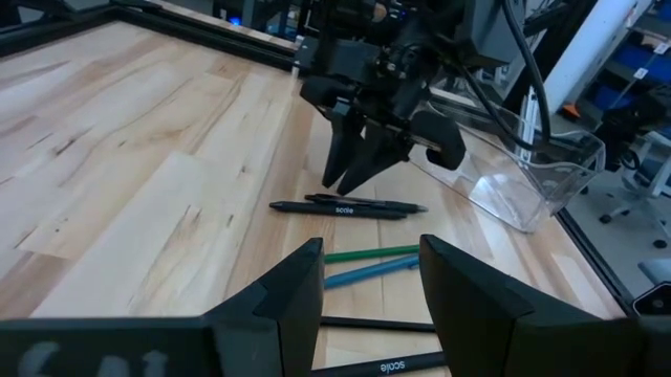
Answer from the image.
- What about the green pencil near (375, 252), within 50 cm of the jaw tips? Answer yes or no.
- yes
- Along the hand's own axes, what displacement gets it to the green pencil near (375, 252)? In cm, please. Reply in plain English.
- In the tool frame, the offset from the fingertips to the green pencil near (375, 252) is 2.3 cm right, 10.5 cm down and 18.0 cm forward.
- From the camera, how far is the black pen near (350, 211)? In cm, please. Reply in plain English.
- The black pen near (350, 211) sits about 34.8 cm away.
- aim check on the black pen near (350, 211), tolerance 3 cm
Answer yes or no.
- no
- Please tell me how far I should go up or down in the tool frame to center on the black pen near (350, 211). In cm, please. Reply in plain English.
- The TCP, moving up or down in the gripper's own frame to center on the black pen near (350, 211), needs to go 8.2 cm down.
